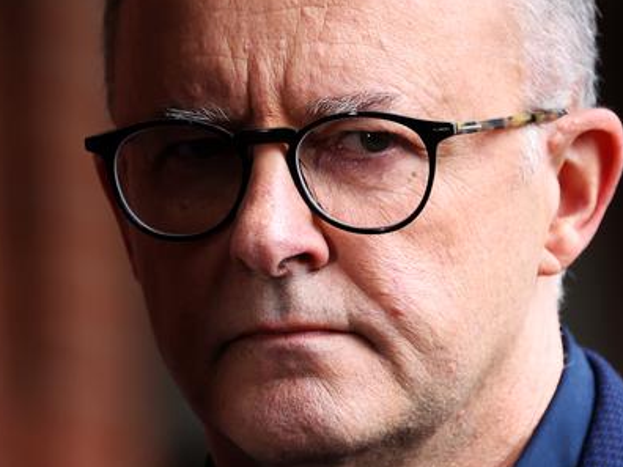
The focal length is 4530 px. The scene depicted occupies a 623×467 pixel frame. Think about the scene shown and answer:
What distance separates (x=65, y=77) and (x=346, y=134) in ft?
46.4

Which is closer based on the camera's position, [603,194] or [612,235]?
[603,194]

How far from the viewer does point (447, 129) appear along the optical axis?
247 inches

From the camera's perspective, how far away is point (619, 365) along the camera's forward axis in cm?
1984

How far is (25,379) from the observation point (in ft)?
65.1

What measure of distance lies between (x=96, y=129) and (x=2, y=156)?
98 cm

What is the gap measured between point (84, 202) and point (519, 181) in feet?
46.3

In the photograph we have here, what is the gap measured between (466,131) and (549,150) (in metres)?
0.37

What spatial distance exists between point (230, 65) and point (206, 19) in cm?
11

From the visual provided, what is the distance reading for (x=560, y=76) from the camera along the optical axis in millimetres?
6733

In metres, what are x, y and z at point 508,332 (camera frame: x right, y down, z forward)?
(0.28, 0.14, 6.48)

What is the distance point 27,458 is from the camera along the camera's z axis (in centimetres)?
1968

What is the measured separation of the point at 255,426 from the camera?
619 cm

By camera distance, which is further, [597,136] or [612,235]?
[612,235]

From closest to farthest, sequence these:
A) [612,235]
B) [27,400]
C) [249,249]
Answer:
[249,249] → [27,400] → [612,235]

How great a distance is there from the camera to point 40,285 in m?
20.1

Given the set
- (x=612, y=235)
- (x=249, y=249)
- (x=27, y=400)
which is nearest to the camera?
(x=249, y=249)

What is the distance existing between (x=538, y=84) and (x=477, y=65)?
229mm

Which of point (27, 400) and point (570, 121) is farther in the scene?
point (27, 400)

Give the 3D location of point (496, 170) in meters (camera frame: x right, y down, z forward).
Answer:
(0.26, -0.09, 6.41)

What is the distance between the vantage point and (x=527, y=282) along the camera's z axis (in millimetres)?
6549

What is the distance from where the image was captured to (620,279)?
24.7 meters

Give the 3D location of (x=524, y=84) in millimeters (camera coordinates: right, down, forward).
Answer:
(309, -216, 6562)
